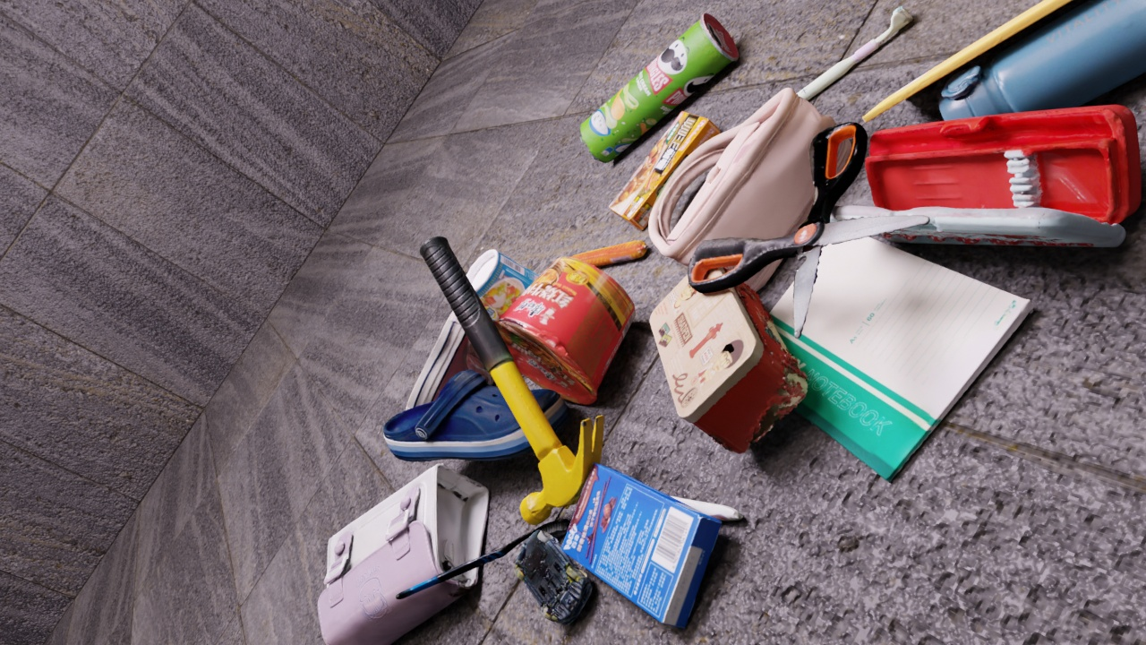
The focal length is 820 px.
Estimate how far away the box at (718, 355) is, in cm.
67.9
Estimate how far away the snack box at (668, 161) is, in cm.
101.7
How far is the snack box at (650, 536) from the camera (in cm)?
67.3
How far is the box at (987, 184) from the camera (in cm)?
57.0
